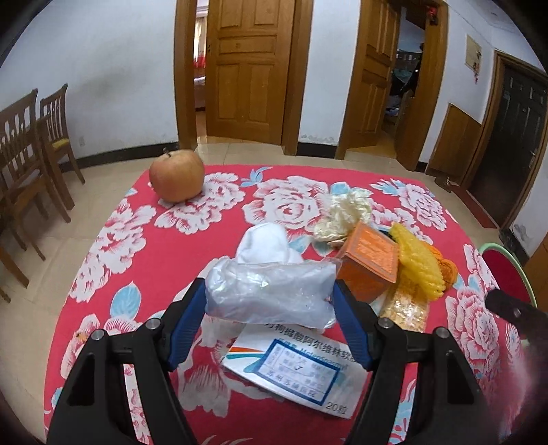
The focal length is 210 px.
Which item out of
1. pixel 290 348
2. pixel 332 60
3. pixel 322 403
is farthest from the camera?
pixel 332 60

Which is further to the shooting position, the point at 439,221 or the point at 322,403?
the point at 439,221

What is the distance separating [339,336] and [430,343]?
90 mm

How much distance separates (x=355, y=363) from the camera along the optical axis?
4.21 inches

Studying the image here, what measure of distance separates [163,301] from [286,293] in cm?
11.1

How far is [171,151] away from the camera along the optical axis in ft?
5.15

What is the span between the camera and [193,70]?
127.1 centimetres

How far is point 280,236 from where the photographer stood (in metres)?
0.15

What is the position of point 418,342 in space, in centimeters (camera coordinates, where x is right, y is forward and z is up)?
(6.0, 6.1, -4.7)

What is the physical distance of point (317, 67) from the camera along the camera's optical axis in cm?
119.6

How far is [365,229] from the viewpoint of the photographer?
0.516 feet

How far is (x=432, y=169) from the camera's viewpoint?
5.907 ft

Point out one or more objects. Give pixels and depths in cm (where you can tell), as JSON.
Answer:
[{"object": "table", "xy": [113, 246], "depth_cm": 18.5}, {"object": "orange box", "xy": [370, 265], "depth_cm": 13.2}, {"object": "yellow foam net", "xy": [419, 267]}, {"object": "white medicine box", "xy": [294, 363], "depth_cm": 10.8}, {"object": "apple", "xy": [176, 176], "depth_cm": 21.5}, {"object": "clear plastic bag", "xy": [270, 296]}]

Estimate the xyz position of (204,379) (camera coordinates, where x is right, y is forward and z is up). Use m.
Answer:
(-0.045, 0.109, -0.103)

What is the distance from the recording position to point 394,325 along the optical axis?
0.226 ft

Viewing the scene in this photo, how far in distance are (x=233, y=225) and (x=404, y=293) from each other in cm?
18.2

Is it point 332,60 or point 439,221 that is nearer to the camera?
point 439,221

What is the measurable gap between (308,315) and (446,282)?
16.3 cm
